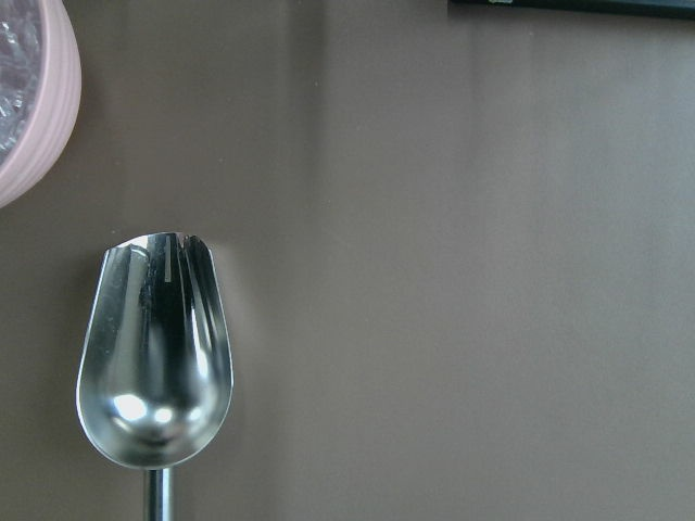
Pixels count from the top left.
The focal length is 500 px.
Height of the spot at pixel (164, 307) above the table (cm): 1.9
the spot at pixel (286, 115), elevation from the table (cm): 0.0
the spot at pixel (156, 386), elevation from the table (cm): 2.5
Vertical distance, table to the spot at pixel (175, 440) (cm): 3.0
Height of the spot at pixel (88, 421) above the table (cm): 4.0
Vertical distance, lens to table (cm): 34.6
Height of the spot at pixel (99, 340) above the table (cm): 2.9
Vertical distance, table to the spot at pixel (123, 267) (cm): 1.9
